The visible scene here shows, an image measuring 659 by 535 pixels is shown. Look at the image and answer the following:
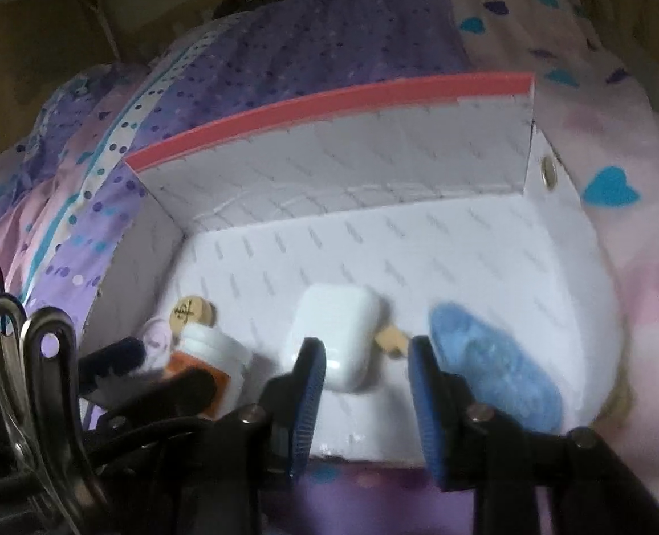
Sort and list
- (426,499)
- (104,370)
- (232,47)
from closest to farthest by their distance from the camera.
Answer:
(426,499) → (104,370) → (232,47)

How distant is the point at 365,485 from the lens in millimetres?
129

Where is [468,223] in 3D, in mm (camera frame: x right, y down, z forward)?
(86, -27, 206)

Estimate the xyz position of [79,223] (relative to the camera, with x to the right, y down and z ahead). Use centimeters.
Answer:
(-28.3, -4.6, 32.0)

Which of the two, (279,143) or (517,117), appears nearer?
(517,117)

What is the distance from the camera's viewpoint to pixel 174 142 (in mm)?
213

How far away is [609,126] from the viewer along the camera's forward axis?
0.209m

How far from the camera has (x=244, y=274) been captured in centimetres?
23.7

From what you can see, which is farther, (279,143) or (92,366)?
(279,143)

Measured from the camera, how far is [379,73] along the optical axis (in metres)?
0.340

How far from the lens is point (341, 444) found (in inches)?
5.70

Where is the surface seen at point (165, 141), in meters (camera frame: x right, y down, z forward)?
(-0.115, -0.085, 0.213)

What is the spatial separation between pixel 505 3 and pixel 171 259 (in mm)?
583

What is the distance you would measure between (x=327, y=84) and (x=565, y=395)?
42.1 cm

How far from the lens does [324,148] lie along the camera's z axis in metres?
0.204

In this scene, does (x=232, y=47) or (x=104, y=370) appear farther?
(x=232, y=47)

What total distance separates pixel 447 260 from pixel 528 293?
0.051 metres

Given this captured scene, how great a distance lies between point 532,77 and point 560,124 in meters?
0.129

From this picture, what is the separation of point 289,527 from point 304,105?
0.215 metres

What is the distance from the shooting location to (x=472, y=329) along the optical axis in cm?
15.2

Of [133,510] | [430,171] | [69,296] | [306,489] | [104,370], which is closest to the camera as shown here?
[133,510]

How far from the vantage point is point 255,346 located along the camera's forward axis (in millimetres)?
196

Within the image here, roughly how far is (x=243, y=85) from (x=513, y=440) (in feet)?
1.730
